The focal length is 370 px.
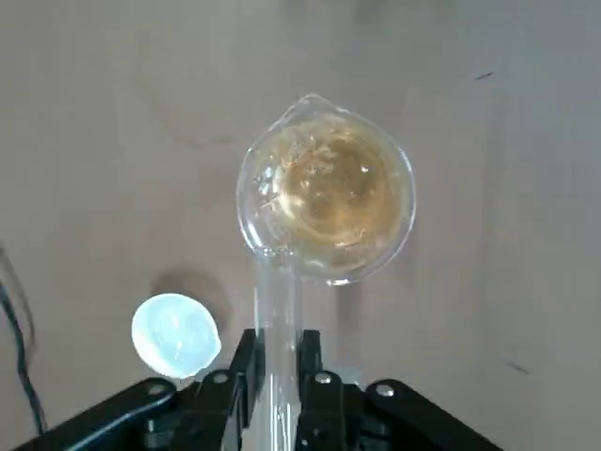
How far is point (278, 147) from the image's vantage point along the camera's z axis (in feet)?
0.787

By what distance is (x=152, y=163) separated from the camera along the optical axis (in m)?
0.264

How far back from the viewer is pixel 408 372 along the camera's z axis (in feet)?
0.908

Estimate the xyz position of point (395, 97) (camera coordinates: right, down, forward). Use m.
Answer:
(0.060, -0.086, 0.234)

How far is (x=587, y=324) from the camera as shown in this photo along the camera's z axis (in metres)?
0.252

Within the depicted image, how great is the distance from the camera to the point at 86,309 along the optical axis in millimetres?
298

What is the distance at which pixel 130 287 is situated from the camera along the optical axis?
11.35 inches

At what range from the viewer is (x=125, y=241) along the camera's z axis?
0.918ft

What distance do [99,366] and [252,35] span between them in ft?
0.956

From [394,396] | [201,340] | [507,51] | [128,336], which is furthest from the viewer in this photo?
[128,336]

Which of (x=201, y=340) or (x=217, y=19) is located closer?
(x=217, y=19)

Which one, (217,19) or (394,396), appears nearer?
(394,396)

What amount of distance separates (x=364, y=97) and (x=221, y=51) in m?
0.100

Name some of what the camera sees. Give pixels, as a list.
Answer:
- clear glass tube (277, 310)

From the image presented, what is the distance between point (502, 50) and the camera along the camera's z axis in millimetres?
221

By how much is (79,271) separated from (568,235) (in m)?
0.361

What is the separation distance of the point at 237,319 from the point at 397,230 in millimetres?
139

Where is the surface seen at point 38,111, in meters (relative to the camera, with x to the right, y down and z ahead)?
(-0.193, -0.088, 0.265)
